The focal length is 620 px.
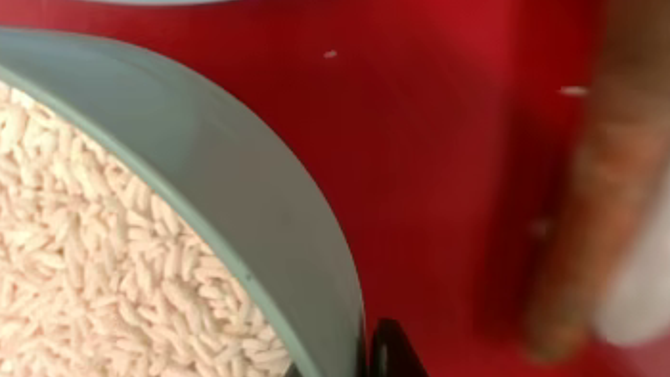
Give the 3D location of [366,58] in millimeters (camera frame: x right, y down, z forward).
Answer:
(8, -32, 152)

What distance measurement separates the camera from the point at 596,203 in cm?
14.8

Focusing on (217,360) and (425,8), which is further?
(425,8)

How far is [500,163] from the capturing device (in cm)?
16.4

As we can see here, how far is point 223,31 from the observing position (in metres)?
0.148

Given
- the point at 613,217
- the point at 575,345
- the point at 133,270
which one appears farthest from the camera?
the point at 575,345

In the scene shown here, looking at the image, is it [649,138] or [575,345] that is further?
[575,345]

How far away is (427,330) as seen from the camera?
0.179 meters

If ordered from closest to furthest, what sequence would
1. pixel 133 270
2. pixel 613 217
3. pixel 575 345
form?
pixel 133 270 < pixel 613 217 < pixel 575 345

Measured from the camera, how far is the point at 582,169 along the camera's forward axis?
0.149 metres

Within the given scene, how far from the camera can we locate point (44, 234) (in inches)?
5.02

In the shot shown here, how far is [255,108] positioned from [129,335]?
2.31 inches

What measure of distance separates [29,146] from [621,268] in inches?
5.51

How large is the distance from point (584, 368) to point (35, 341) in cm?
14.8

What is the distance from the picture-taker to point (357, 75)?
6.04 inches

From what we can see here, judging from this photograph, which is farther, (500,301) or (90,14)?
(500,301)

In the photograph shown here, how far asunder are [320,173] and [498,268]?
0.189 feet

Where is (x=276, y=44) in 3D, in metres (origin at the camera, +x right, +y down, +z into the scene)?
(-0.014, -0.035, 0.149)

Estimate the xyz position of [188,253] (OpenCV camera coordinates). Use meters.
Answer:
(-0.028, 0.012, 0.123)

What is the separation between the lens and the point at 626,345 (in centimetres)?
18.6

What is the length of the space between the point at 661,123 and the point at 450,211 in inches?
2.24

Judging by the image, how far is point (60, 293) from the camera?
0.130m
